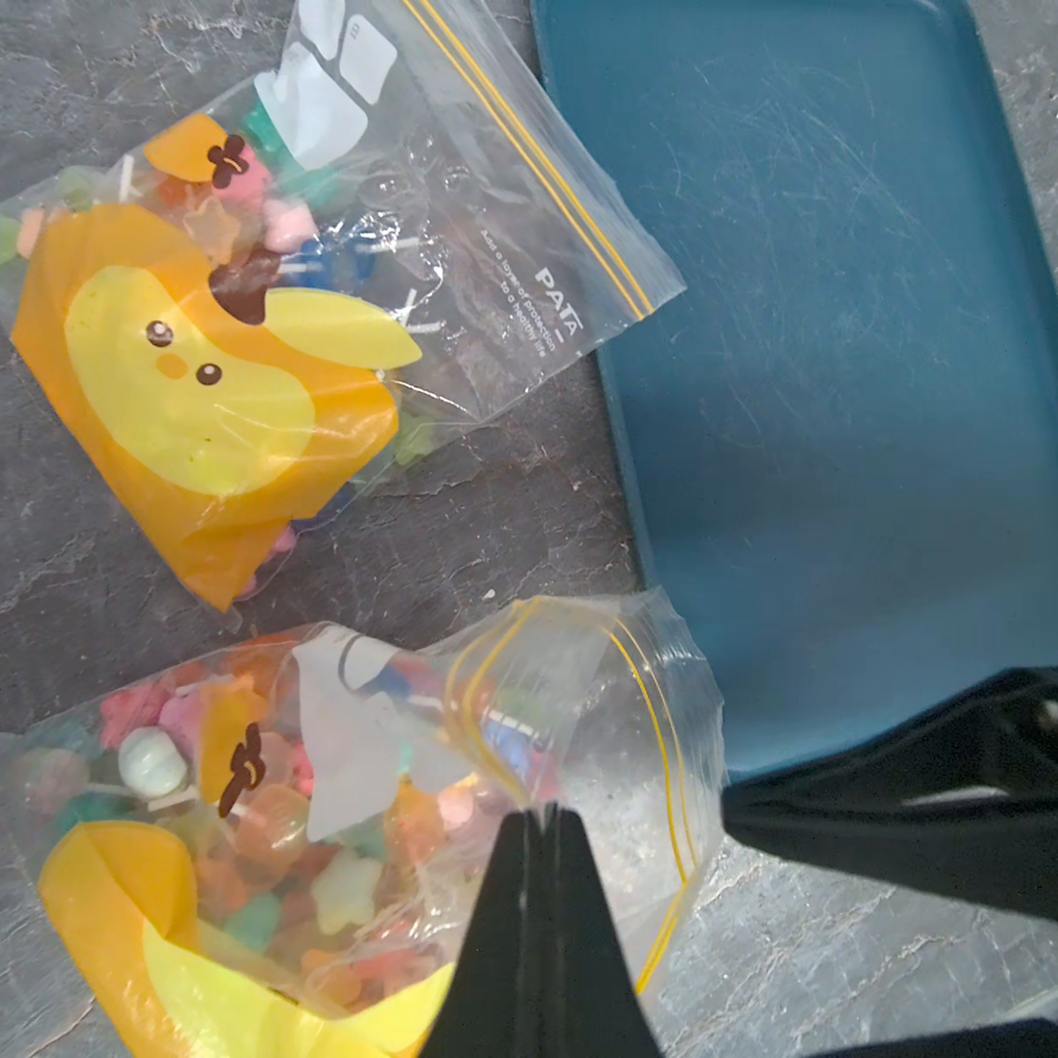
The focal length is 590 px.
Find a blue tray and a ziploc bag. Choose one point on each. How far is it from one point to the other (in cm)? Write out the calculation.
Blue tray: at (882, 531), depth ~ 28.5 cm
Ziploc bag: at (277, 299), depth ~ 19.7 cm
Offset in the image plane ~ 26.4 cm
Depth offset = 28.5 - 19.7 = 8.8 cm
Straight-line distance = sqrt(offset in the image plane**2 + depth offset**2) = sqrt(26.4**2 + 8.8**2) = 27.8 cm
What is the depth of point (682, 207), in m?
0.289
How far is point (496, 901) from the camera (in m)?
0.073
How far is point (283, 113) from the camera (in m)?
0.220
